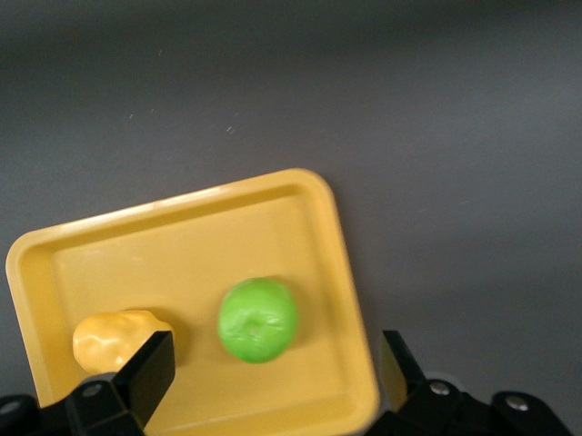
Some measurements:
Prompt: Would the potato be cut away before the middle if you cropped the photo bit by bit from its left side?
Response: yes

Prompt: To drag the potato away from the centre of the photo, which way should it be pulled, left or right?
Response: left

